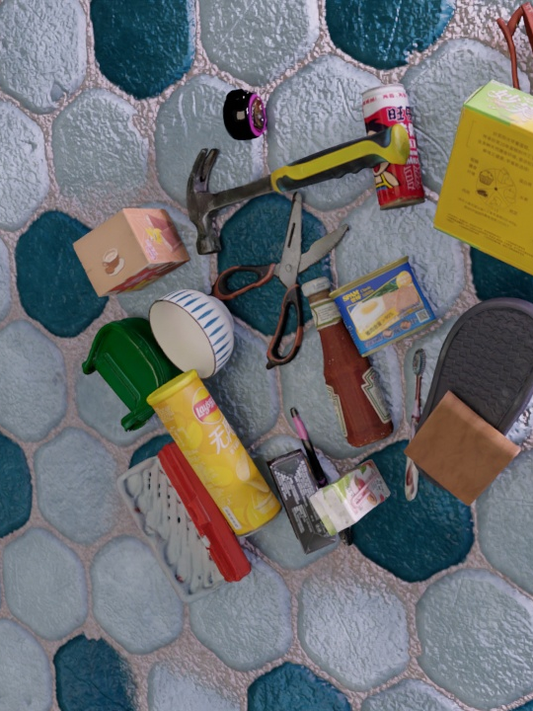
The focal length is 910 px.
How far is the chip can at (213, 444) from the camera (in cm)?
113.6
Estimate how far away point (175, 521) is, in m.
1.167
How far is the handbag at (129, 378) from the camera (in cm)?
120.0
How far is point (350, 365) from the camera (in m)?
1.053
